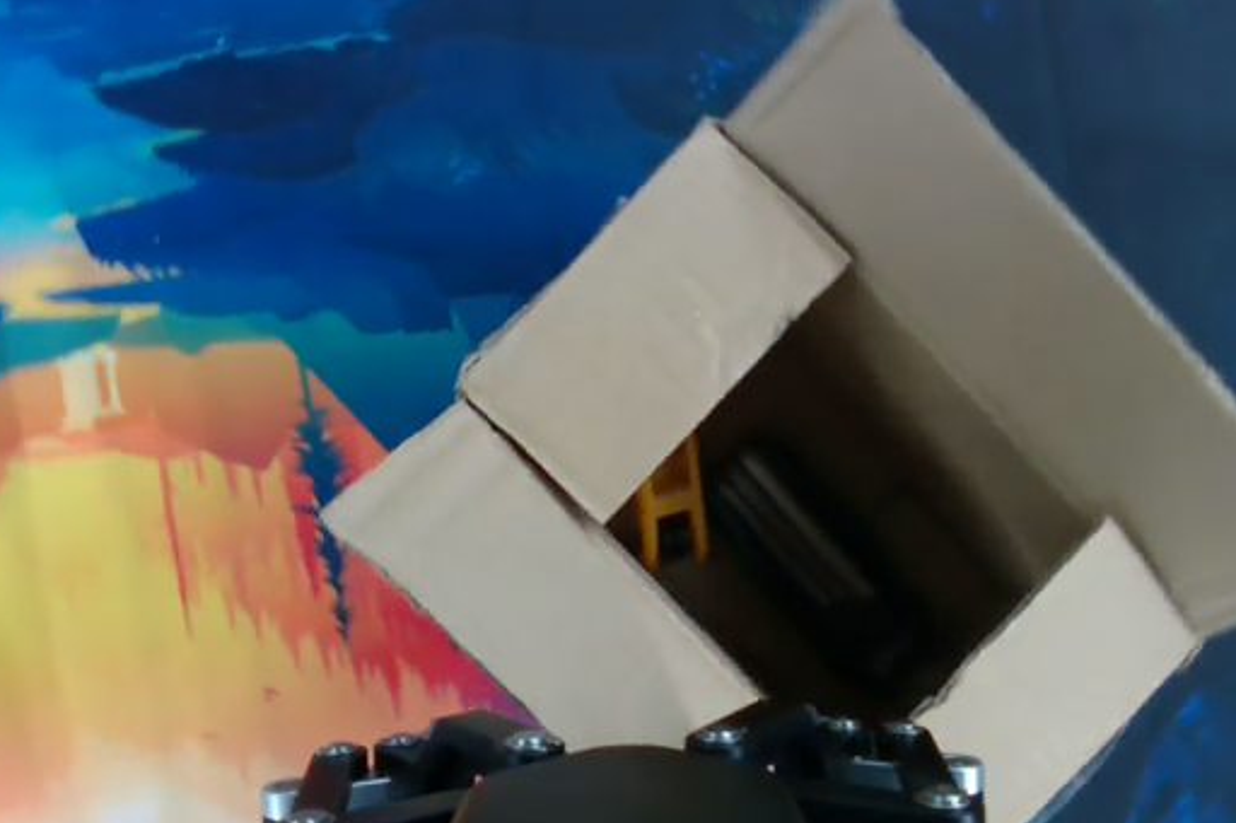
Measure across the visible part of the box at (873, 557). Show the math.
True size ≈ 20.5 cm
Opposite edges: (591, 244), (1069, 775)
Size in the image = √((1069 - 591)² + (775 - 244)²) = 714 px
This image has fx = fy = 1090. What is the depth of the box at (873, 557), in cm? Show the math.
Distance = focal length × true size / size in the image = 1090 × 20.5 / 714 = 31.3 cm
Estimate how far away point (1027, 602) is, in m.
0.30
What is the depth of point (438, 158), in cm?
44.4
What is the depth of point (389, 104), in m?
0.44
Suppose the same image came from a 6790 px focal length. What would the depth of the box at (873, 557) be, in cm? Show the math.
Distance = focal length × true size / size in the image = 6790 × 20.5 / 714 = 195.0 cm
